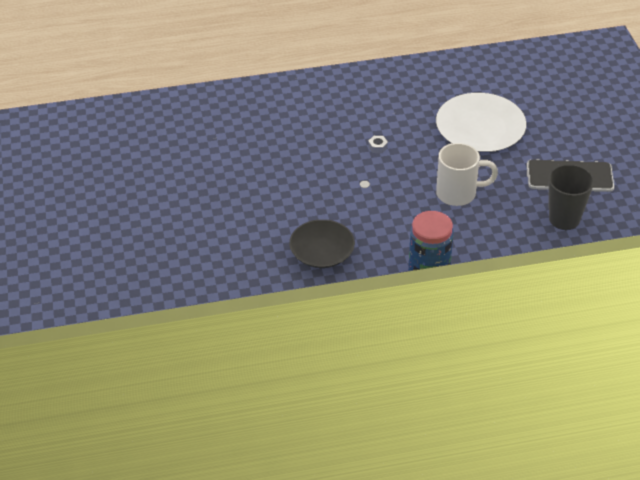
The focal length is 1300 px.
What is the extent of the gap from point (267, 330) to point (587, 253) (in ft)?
1.314

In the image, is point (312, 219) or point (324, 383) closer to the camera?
point (324, 383)

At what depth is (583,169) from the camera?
2.329 metres

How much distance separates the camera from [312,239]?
234.3cm

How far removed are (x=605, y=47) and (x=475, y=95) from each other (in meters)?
0.340

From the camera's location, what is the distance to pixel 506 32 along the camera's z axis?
4272 mm

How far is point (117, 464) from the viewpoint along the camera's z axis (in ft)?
5.526

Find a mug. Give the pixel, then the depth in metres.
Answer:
(460, 174), 2.352 metres

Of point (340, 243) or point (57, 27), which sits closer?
point (340, 243)

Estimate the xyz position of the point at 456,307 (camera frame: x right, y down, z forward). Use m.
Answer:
(0.168, 0.083, 1.595)

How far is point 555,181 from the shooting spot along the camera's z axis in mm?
2349

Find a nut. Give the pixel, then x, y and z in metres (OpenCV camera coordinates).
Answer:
(380, 145), at (0.117, -0.183, 2.503)

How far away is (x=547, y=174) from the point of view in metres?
2.454

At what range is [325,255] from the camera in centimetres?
231.8

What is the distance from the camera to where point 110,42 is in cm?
425.8

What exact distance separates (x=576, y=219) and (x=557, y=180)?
0.258ft

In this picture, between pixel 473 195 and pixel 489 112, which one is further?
pixel 489 112

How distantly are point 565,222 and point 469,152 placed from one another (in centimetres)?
21.9

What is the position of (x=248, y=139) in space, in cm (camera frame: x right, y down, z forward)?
(-14.1, -19.8, 254.5)
